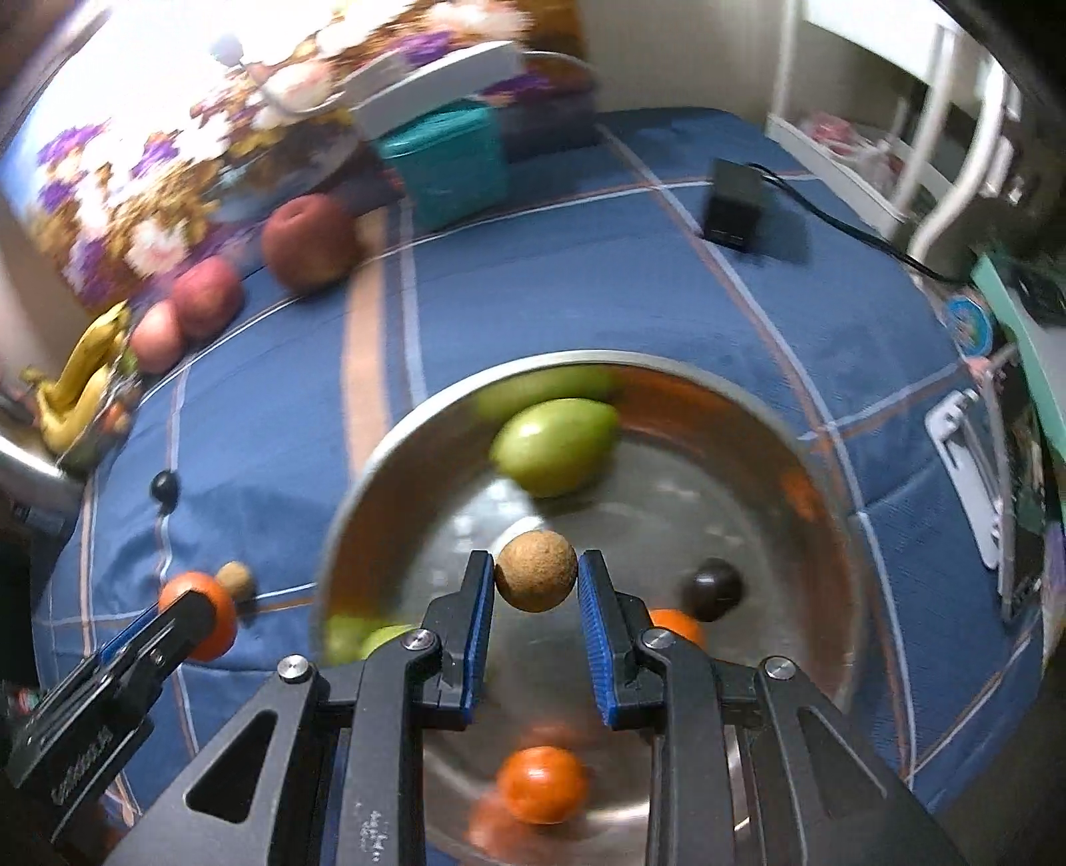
Could you estimate how far the black charger at pixel (738, 200) is from the camera? Answer in a sentence.
Along the camera's viewing axis, the black charger at pixel (738, 200) is 19.3 cm out.
How wide is the green fruit at pixel (553, 446), for grasping purposes? Answer in a sentence.
Width-wise, the green fruit at pixel (553, 446) comes in at 4.8 cm.
As seen in the photo, which lies farther from the camera: the brown round fruit at pixel (538, 563) or the steel bowl at pixel (705, 476)? Answer in a sentence.
Of the brown round fruit at pixel (538, 563) and the steel bowl at pixel (705, 476), the one sitting further away is the steel bowl.
Using depth, how far is the black charger at pixel (738, 200) from the brown round fruit at pixel (538, 563)? Answer in a sentence.
The estimated distance from the brown round fruit at pixel (538, 563) to the black charger at pixel (738, 200) is 24.2 cm.
For this image, determine the depth of the green fruit at pixel (553, 446). Answer in a sentence.
The distance from the camera to the green fruit at pixel (553, 446) is 16.2 cm.
